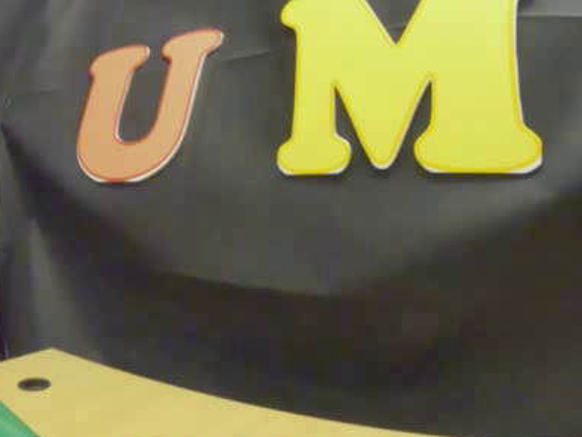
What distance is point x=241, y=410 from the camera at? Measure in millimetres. 602 millimetres
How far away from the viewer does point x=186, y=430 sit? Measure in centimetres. 53.9 centimetres
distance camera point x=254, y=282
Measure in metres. 0.655 metres
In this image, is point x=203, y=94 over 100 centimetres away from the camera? no
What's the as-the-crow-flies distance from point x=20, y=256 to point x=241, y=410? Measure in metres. 0.650 metres
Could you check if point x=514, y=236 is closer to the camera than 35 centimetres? no
